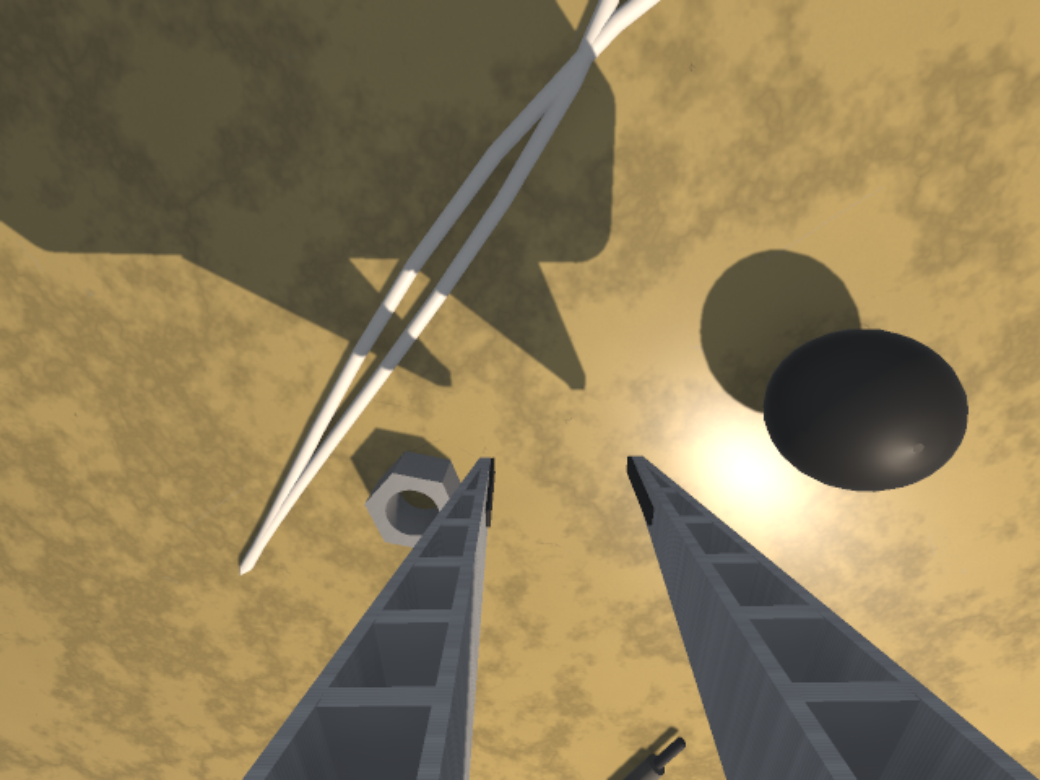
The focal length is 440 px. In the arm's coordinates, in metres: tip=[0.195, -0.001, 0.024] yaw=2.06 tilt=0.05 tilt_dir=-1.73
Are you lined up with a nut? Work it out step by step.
Nut: pixel (398, 511)
Where the gripper would land: (557, 425)
Gap right in the picture ≈ -0.051 m
Gap up in the picture ≈ -0.028 m
Picture right, in the arm's axes = (cos(yaw), sin(yaw)) = (cos(2.06), sin(2.06)) = (-0.470, 0.883)
Picture up, in the arm's axes = (-sin(yaw), cos(yaw)) = (-0.883, -0.470)
Move = gap right × picture right + gap up × picture up = -0.051 × (-0.470, 0.883) + (-0.028) × (-0.883, -0.470) = (0.049, -0.032) m
Target = tip + move = (0.195, -0.001) + (0.049, -0.032) = (0.244, -0.033) m
Distance to move = √(0.049² + (-0.032)²) = 0.059 m
Lined up (within 0.02 m)? 0.059 ≥ 0.02, so no
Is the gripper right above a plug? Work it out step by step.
Plug: pixel (657, 762)
Where the gripper would land: (557, 425)
Gap right in the picture ≈ 0.044 m
Gap up in the picture ≈ -0.154 m
Picture right, in the arm's axes = (cos(yaw), sin(yaw)) = (cos(2.06), sin(2.06)) = (-0.470, 0.883)
Picture up, in the arm's axes = (-sin(yaw), cos(yaw)) = (-0.883, -0.470)
Move = gap right × picture right + gap up × picture up = 0.044 × (-0.470, 0.883) + (-0.154) × (-0.883, -0.470) = (0.115, 0.111) m
Target = tip + move = (0.195, -0.001) + (0.115, 0.111) = (0.310, 0.110) m
Distance to move = √(0.115² + 0.111²) = 0.160 m
Lined up (within 0.02 m)? 0.160 ≥ 0.02, so no
